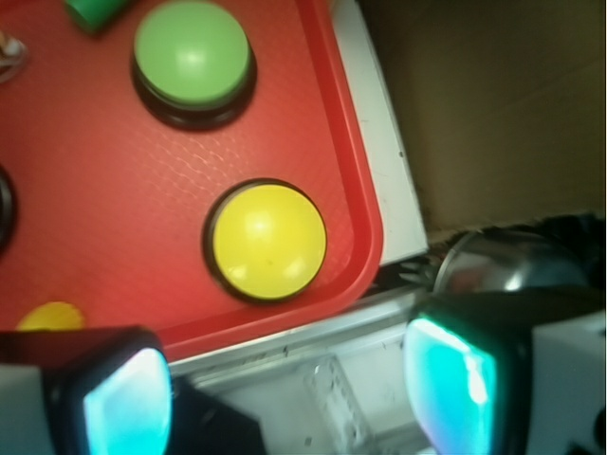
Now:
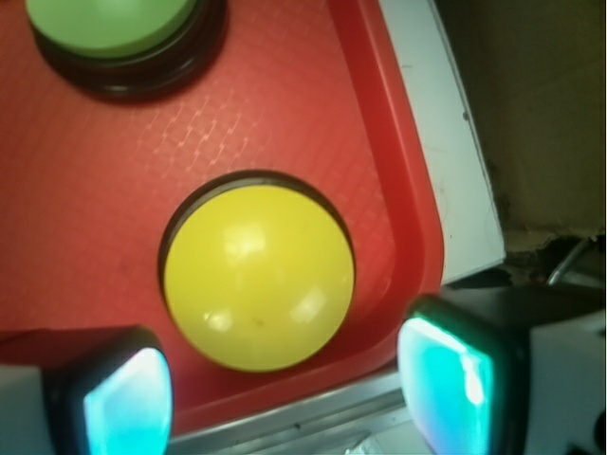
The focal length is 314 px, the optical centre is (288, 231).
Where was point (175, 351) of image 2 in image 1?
[206, 296]
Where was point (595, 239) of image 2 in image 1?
[480, 231]
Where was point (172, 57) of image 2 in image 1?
[223, 106]
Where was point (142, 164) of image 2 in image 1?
[195, 170]
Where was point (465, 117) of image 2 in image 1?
[400, 155]
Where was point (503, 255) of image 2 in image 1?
[425, 246]
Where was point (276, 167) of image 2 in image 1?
[280, 178]
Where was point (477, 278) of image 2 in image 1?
[408, 260]
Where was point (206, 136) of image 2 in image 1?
[237, 155]
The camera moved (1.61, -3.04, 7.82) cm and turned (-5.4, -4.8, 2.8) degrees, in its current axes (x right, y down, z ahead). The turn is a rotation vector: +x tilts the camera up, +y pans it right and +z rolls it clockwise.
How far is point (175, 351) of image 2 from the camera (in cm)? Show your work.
Match in image 1: (206, 296)
Lens distortion: small
Without the rotation = (206, 296) rotated by (5.4, 4.8, -2.8) degrees = (237, 268)
Disparity in y = 268 - 351 = -83 px
Pixels from centre = 268 - 231 = 37 px
Depth = (focal length * move down - pixels from centre * move ahead) / disparity = (314 * (-3.04) - 37 * 7.82) / (-83) = (-954.56 - 289.34) / (-83) = -1243.9 / (-83) = 15.0 cm
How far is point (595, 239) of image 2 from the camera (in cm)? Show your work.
Match in image 1: (480, 231)
Lens distortion: too large to triangulate
Depth by eye ≈ 12.4 cm
